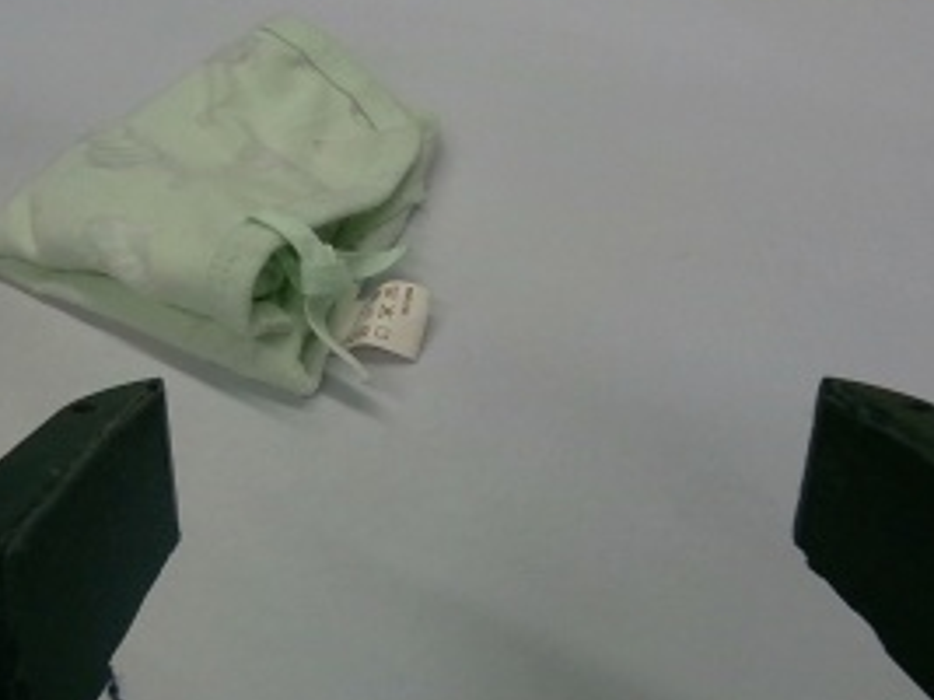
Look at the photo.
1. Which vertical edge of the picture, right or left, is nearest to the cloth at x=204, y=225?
left
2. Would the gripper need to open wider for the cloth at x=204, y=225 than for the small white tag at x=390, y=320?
yes
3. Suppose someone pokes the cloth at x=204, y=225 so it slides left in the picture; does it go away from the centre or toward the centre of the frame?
away from the centre
